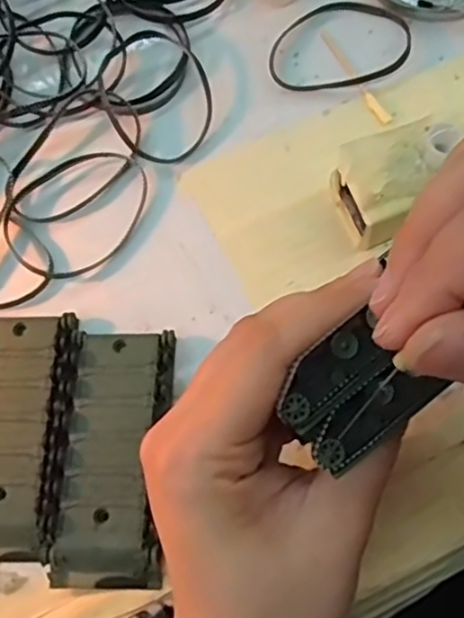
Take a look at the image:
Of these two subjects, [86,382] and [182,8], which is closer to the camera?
[86,382]

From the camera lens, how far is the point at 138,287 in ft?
0.99

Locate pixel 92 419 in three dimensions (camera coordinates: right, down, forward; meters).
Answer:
(-0.055, 0.043, 0.271)

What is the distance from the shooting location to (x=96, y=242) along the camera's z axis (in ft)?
1.00

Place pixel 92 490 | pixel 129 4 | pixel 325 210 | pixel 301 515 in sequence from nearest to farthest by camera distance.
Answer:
pixel 301 515 → pixel 92 490 → pixel 325 210 → pixel 129 4

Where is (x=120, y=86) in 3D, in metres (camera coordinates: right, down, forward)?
(-0.055, -0.110, 0.322)

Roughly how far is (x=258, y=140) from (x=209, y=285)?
74mm

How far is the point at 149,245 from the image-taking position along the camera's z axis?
0.30 m

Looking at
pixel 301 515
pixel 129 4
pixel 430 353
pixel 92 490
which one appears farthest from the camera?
pixel 129 4

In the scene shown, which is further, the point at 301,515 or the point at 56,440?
the point at 56,440

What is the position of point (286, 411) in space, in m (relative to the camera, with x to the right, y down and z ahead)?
(0.015, 0.028, 0.183)

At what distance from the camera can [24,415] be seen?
27.8 cm

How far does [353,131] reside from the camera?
0.30m

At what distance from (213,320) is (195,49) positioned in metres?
0.14

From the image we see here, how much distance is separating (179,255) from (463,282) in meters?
0.18

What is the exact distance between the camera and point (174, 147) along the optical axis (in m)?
0.31

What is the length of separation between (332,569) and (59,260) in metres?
0.18

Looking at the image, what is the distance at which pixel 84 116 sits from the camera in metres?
0.32

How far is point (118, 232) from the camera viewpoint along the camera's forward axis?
30.6 cm

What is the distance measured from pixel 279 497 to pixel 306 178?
0.15m

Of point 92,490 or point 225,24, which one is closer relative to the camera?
point 92,490

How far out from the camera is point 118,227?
0.31 meters
